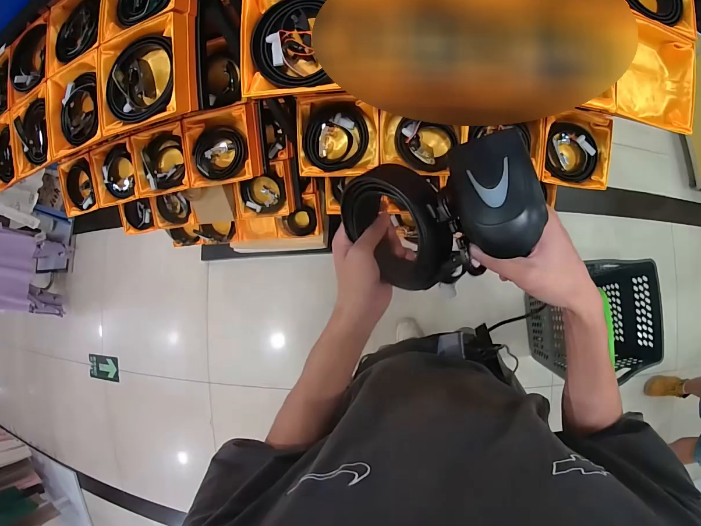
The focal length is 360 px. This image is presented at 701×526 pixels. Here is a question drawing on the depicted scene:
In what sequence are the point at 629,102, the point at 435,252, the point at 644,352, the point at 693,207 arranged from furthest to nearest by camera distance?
the point at 693,207, the point at 644,352, the point at 629,102, the point at 435,252

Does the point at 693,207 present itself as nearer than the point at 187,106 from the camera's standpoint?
No

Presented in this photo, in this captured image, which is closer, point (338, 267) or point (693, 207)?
point (338, 267)

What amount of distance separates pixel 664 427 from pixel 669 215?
4.056 ft

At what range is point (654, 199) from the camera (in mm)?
1450

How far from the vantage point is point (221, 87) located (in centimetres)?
62.7

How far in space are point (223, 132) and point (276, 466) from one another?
2.042ft

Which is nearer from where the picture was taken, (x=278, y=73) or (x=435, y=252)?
(x=435, y=252)

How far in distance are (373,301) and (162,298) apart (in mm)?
1685

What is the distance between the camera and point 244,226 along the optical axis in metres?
1.29

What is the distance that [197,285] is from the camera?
5.565 ft

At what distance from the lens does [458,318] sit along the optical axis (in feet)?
5.23

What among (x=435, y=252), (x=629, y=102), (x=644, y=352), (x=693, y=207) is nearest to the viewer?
(x=435, y=252)

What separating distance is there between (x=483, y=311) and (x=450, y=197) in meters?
1.42

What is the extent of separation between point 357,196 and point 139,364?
6.248 ft

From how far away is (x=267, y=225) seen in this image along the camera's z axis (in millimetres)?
1346

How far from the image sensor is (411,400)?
362 millimetres

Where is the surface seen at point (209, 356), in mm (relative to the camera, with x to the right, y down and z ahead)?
(-705, 442, 1633)

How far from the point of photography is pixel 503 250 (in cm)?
25.8

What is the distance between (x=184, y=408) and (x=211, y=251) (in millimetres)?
814

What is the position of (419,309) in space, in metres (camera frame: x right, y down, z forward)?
(0.328, 0.221, 1.678)

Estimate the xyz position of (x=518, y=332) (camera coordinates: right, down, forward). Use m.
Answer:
(0.747, 0.305, 1.452)

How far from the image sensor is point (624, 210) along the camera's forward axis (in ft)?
4.81
